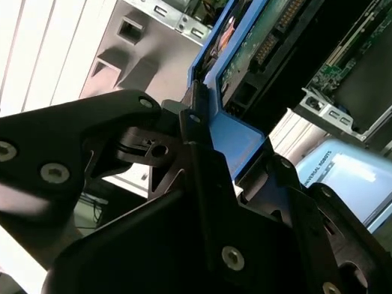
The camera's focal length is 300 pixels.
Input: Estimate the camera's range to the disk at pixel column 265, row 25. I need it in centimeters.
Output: 12.7 centimeters
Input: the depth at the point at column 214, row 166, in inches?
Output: 3.6 inches
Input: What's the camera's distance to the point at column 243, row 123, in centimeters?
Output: 12.9 centimeters
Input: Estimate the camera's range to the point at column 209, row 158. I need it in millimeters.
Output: 93 millimeters
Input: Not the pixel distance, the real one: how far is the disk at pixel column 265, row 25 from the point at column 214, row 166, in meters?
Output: 0.074 meters
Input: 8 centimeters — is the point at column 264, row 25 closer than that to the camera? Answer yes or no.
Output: no
